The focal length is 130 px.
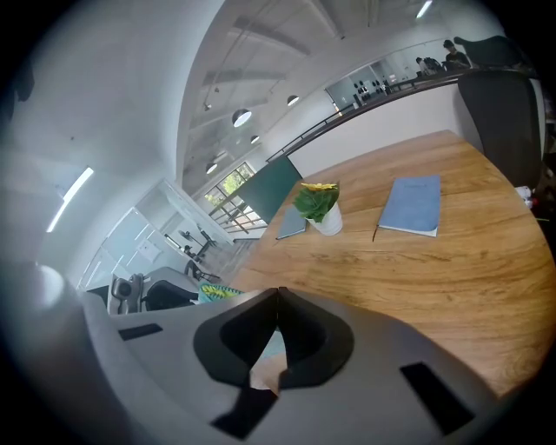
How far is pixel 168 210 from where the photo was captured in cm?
306.9

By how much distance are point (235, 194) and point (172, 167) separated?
1.960 meters

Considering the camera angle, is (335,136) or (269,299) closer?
(269,299)

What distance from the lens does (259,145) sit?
18.025 feet

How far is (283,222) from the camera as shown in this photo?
2.140 ft

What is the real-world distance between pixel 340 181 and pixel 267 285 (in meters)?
0.560

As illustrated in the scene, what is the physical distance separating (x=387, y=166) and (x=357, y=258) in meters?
0.426

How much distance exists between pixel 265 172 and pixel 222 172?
456.0 centimetres

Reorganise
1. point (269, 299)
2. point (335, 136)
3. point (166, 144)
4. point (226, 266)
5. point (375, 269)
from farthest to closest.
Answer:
point (226, 266) > point (166, 144) > point (335, 136) > point (375, 269) > point (269, 299)

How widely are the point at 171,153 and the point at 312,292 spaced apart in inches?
110.66

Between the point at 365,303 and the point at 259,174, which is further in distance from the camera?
the point at 259,174

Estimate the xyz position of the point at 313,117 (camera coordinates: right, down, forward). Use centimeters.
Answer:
(127.9, -401.3, 408.2)

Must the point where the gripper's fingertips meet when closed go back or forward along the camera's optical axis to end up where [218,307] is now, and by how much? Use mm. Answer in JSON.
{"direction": "back", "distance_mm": 36}

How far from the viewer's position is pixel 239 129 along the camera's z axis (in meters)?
4.392

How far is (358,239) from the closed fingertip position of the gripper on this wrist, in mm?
309

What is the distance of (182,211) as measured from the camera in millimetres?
3243

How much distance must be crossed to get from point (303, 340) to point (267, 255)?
0.498m

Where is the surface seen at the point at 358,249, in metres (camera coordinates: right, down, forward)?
(0.203, 0.064, 0.304)

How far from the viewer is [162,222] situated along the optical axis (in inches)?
116.29

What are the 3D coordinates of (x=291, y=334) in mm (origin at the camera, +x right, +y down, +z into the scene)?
(9, 84, 82)

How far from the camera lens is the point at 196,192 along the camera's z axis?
164.75 inches

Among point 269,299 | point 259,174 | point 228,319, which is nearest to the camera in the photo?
point 228,319

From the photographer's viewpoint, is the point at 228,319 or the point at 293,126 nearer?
the point at 228,319

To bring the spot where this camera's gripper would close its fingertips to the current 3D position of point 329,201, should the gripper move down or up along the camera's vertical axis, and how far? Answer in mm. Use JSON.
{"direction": "up", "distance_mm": 112}

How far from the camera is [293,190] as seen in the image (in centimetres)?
90.0

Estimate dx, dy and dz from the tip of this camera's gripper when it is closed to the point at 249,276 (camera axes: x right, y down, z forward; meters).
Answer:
(-0.118, 0.171, 0.420)

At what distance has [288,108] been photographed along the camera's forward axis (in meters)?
4.090
